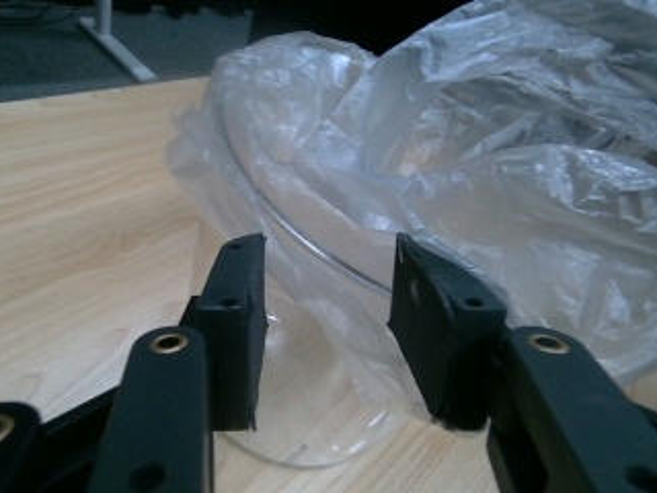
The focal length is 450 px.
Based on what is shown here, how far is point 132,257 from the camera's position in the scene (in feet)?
0.938

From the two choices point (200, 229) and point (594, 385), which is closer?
point (594, 385)

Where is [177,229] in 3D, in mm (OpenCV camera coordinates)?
(-112, -13, 319)

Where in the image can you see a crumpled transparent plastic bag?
(510,173)

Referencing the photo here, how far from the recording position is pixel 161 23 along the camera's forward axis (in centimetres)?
196.2

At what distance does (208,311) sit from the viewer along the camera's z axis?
72mm

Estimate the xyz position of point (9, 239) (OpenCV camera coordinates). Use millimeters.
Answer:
(-199, -5, 257)

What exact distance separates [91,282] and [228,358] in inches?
8.98

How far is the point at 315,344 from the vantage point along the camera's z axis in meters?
0.295

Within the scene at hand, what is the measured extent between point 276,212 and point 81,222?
0.649 ft

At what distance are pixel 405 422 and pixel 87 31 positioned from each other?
1.965 meters

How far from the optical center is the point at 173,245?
1.007 ft

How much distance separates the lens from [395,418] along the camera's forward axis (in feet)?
0.932

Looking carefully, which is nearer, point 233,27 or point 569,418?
point 569,418

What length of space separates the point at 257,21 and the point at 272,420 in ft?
4.249

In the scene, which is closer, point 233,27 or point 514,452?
point 514,452

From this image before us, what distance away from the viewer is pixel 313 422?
26.0cm

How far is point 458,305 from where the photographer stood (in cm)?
7.7
